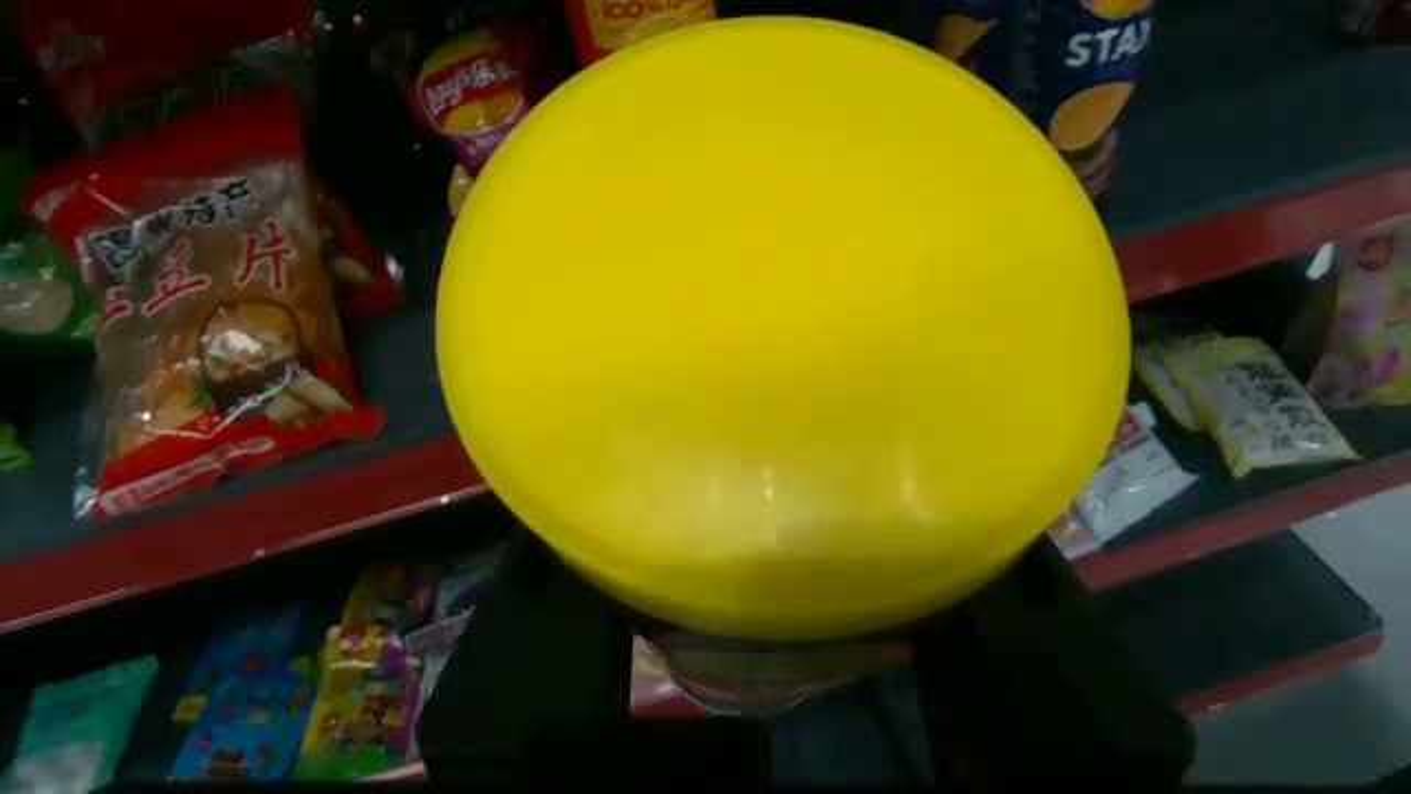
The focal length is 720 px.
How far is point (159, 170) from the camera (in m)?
0.493
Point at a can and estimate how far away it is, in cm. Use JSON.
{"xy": [1081, 40], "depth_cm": 39.6}
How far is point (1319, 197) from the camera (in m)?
0.470
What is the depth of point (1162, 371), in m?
0.908
